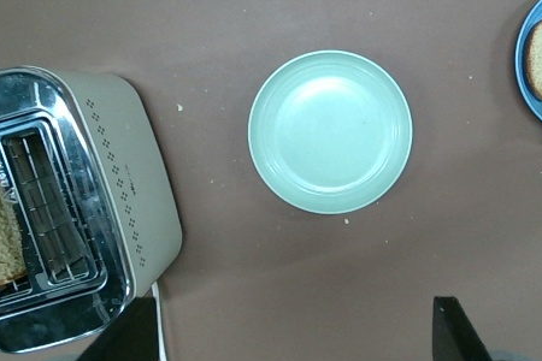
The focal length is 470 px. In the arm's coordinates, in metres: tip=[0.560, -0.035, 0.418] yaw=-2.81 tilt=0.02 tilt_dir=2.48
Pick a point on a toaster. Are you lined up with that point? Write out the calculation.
Toaster: pixel (64, 137)
Going straight down, the gripper lands at: (315, 146)
Error right in the picture ≈ -0.215 m
Error up in the picture ≈ 0.036 m
Picture right, in the arm's axes = (cos(yaw), sin(yaw)) = (cos(-2.81), sin(-2.81)) = (-0.946, -0.326)
Picture up, in the arm's axes = (-sin(yaw), cos(yaw)) = (0.326, -0.946)
Move = error right * picture right + error up * picture up = -0.215 * (-0.946, -0.326) + 0.036 * (0.326, -0.946) = (0.215, 0.036) m
Target = tip + move = (0.560, -0.035) + (0.215, 0.036) = (0.775, 0.001) m
Distance to move = sqrt(0.215^2 + 0.036^2) = 0.218 m
Lined up (within 0.02 m)? 0.218 >= 0.02, so no
